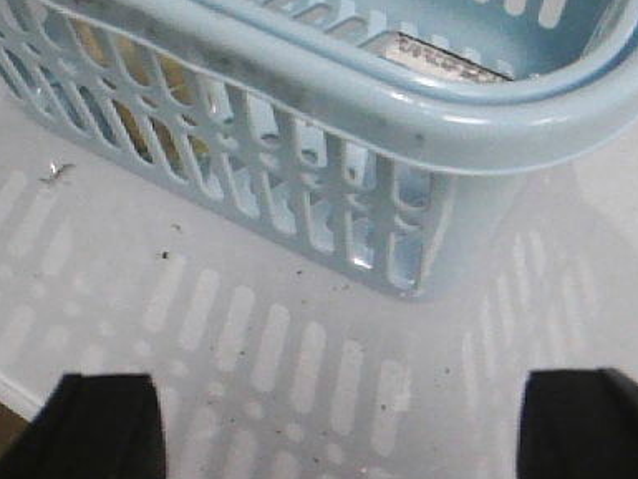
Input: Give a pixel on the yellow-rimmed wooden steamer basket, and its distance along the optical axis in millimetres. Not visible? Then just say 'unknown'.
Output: unknown
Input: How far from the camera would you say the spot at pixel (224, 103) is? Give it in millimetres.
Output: About 303 mm.
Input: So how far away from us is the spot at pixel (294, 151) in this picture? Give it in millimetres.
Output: About 288 mm.
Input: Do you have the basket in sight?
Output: Yes.
